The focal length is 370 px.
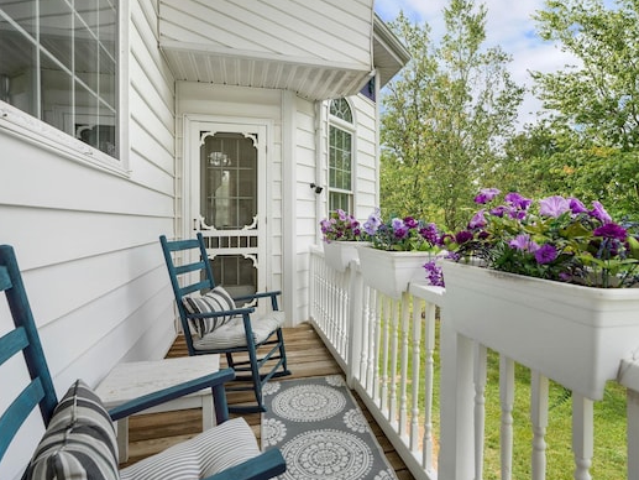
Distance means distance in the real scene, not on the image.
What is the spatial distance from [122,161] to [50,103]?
0.67m

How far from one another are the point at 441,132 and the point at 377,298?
829 cm

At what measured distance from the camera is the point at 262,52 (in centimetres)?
313

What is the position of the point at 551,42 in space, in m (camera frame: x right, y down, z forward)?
(4.80, -4.07, 7.16)

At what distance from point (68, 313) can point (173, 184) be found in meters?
2.50

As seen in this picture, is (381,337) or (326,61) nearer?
(381,337)

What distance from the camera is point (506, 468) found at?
1.00m

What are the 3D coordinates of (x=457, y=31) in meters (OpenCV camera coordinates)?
(3.58, -5.36, 9.11)

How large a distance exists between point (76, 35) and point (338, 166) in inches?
136

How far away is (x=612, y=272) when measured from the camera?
0.63 m

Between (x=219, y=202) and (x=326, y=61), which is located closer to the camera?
(x=326, y=61)

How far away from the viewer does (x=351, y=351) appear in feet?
8.41

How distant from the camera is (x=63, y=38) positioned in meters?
1.42

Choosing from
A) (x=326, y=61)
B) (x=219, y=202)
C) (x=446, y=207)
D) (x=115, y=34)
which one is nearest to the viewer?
(x=115, y=34)

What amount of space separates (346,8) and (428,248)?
2688mm

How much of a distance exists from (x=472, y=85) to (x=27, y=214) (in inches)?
402

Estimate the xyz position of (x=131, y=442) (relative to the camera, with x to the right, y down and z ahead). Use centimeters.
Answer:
(-100, 108, 206)

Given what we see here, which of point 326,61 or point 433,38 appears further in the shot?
point 433,38

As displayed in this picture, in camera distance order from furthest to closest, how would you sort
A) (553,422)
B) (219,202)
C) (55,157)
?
1. (219,202)
2. (553,422)
3. (55,157)

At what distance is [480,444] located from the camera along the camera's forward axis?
1.10m

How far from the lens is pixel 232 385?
270cm

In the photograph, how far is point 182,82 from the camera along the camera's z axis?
3.74m

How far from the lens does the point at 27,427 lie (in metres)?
1.15
